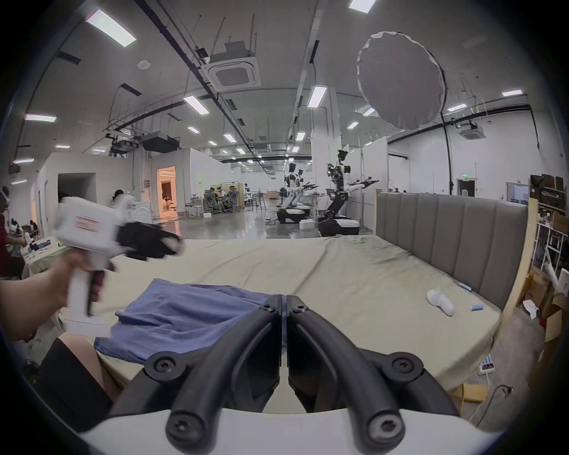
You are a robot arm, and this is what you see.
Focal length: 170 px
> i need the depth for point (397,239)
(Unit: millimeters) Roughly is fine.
971
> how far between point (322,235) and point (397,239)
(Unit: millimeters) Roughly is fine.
1869
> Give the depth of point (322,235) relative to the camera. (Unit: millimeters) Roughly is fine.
2837
